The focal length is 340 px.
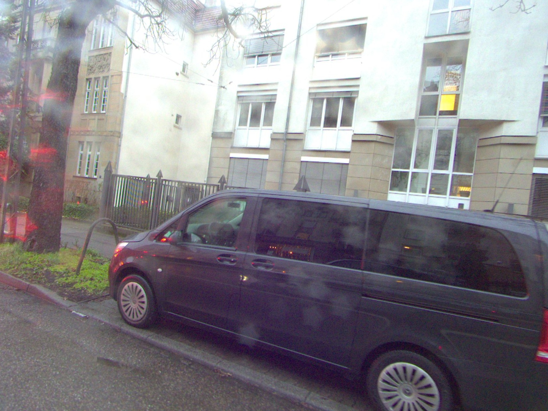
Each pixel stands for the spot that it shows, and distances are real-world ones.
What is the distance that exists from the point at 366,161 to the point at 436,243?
37.7 feet

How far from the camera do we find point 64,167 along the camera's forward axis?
6.78 metres

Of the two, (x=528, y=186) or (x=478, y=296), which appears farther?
(x=528, y=186)

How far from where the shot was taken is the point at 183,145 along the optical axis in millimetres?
25733

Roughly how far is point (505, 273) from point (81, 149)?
24647mm

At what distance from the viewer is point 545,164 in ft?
37.4

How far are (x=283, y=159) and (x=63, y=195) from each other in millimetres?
9910

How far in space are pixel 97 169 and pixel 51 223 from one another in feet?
54.3

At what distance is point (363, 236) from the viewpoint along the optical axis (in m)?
3.05

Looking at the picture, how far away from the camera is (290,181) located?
1522 cm

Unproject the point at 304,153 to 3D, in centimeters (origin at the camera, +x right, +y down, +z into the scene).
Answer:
(133, -220, 1501)

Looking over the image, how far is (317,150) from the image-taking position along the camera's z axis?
14.7m

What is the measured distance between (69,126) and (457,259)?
7257 mm

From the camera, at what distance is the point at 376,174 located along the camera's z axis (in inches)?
543

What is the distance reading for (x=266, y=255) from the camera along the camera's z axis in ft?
11.1

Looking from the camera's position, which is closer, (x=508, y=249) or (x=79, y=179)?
(x=508, y=249)

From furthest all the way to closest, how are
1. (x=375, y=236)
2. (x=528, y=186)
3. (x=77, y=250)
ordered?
1. (x=528, y=186)
2. (x=77, y=250)
3. (x=375, y=236)

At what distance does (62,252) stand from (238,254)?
5.19m

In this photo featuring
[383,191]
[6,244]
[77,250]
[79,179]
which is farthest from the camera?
[79,179]

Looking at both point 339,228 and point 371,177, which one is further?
point 371,177

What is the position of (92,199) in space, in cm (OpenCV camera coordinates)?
(-1131, -37, 2073)

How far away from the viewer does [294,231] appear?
3.34 metres

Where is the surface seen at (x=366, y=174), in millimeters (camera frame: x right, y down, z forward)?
(3736, -1192, 13824)
